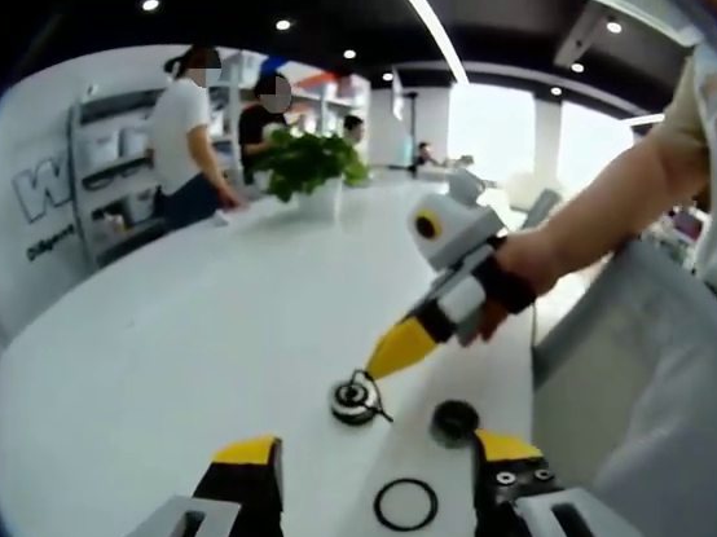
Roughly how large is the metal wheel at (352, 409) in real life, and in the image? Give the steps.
True size ≈ 3.9 cm
Edges: (343, 383), (358, 425)
Apparent size = √((358 - 343)² + (425 - 383)²) = 45 px
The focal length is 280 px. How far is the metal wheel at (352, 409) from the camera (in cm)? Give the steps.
Depth = focal length · true size / apparent size = 280 · 3.9 / 45 = 24.3 cm
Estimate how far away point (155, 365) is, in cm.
27.6
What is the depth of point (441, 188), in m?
1.516
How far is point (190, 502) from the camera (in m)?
0.052
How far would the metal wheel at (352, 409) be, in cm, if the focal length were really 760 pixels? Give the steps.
Depth = focal length · true size / apparent size = 760 · 3.9 / 45 = 65.9 cm
